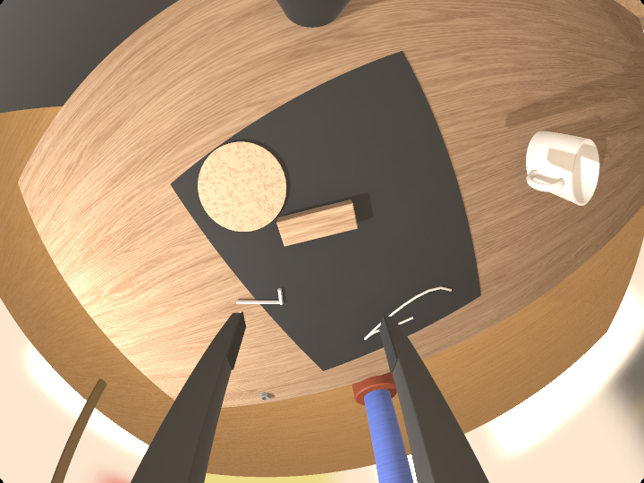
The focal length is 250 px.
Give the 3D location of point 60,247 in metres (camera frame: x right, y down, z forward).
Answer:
(-0.471, 0.010, 0.269)

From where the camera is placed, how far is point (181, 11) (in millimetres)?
163

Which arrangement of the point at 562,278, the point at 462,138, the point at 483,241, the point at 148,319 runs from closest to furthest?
the point at 462,138 → the point at 483,241 → the point at 148,319 → the point at 562,278

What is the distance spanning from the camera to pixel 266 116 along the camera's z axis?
9.04 inches

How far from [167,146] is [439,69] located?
323 mm

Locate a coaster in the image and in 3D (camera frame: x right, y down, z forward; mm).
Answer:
(241, 186), at (-87, -59, 255)

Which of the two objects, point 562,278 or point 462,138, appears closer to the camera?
point 462,138

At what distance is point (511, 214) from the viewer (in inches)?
11.58

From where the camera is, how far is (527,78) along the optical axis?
20.8cm

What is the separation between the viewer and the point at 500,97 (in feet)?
0.73

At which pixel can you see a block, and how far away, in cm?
(317,223), 26.4 cm

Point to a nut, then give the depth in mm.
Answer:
(265, 396), 419 mm

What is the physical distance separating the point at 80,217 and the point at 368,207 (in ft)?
1.41

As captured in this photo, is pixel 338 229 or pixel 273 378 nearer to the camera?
pixel 338 229

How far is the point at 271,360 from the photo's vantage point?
15.03 inches

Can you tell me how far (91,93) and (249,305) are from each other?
38.0 cm

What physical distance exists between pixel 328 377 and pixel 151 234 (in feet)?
1.23

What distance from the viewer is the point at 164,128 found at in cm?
22.3

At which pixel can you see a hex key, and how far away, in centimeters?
[264,301], 32.1 centimeters

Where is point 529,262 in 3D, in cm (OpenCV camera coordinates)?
(37.1, 3.8, 33.6)

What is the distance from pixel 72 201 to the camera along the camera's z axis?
0.791 feet

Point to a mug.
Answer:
(558, 165)
